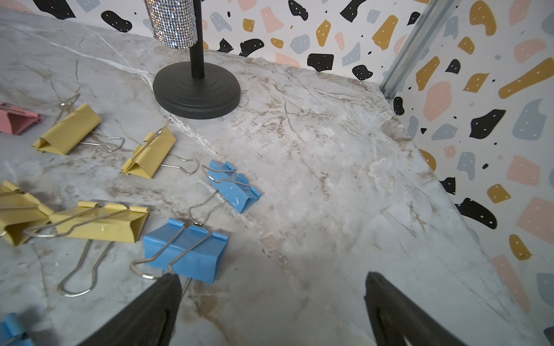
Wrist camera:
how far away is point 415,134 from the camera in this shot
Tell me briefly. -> The distance between the lens and point 415,134 is 0.389 meters.
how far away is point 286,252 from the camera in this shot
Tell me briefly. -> The distance between the lens and point 286,252 is 0.166 meters.
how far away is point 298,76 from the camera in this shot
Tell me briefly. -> The distance between the lens and point 298,76 is 0.364 meters.
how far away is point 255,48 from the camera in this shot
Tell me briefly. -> The distance between the lens and point 255,48 is 0.400 meters.
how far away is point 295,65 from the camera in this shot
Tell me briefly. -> The distance between the lens and point 295,65 is 0.423 meters.
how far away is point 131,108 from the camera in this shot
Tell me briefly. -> The distance between the lens and point 131,108 is 0.233 meters.
